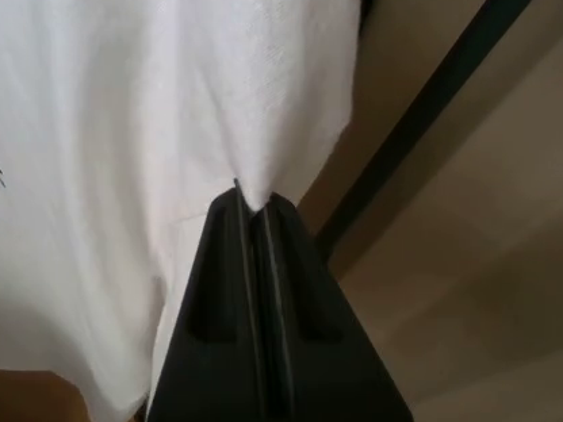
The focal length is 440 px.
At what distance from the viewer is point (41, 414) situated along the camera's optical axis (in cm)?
88.8

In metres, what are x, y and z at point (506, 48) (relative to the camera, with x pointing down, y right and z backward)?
(-0.173, 0.237, -0.503)

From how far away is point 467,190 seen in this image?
0.592 meters

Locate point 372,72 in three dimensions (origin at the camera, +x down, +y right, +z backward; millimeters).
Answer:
(-201, 130, -661)

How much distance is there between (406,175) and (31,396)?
0.912m

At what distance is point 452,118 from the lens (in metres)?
0.581

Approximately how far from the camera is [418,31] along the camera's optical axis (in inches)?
23.24

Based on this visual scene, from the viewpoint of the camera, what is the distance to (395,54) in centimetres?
62.5

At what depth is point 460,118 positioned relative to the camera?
576mm

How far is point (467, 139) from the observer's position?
1.882 feet

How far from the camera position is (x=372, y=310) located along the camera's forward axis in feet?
2.567

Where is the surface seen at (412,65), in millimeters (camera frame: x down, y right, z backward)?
(-193, 171, -613)

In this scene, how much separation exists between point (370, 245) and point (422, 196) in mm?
135

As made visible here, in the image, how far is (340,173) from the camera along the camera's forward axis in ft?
2.516
